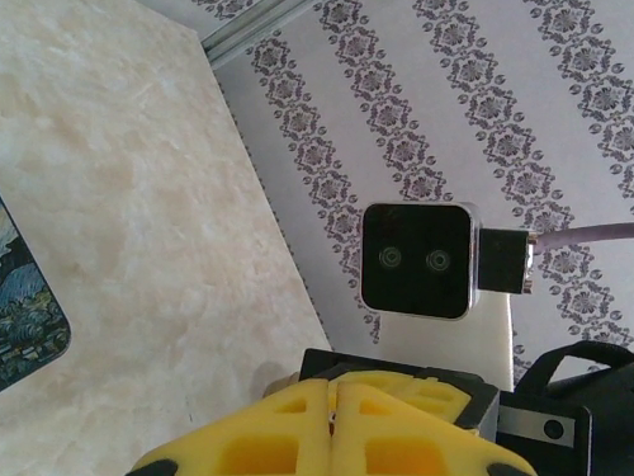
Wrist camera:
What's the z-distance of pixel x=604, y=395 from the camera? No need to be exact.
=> About 217mm.
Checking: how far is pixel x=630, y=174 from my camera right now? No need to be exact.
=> I'd say 639mm.
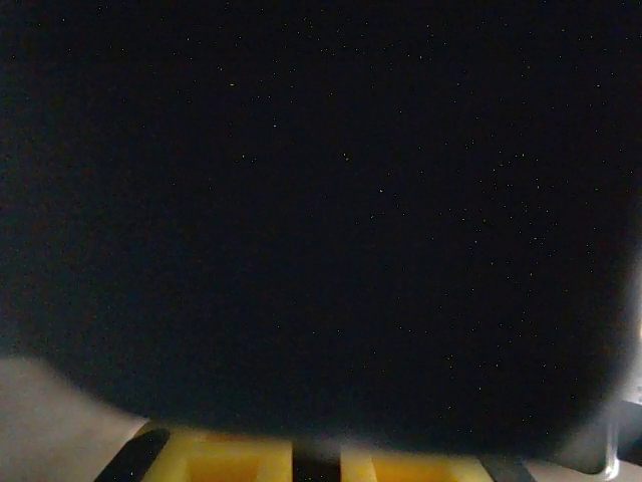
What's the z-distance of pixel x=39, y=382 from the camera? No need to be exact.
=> About 71mm.
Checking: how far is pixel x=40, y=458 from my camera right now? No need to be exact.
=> I'd say 70mm.
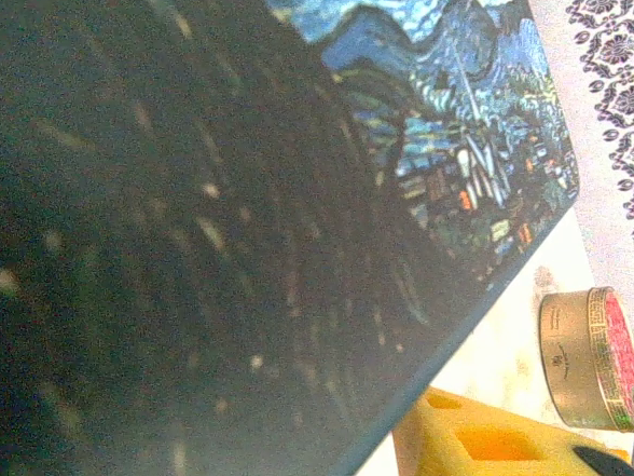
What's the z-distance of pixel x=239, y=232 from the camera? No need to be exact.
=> About 47mm.
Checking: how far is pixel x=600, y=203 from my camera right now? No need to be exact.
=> I'd say 511mm.
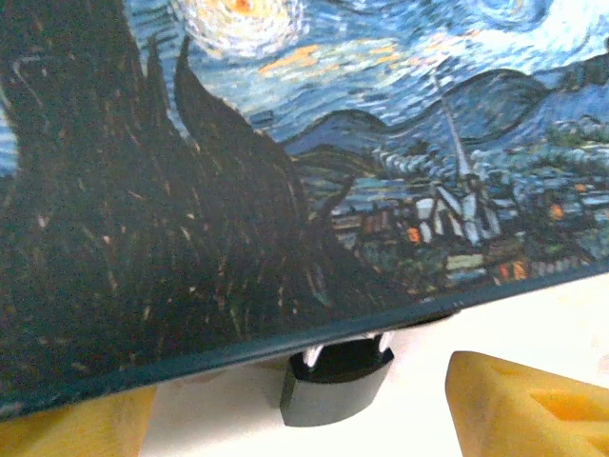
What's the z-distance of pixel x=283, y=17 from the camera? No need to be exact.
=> About 69mm.
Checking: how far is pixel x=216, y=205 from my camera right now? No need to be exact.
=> I'd say 58mm.
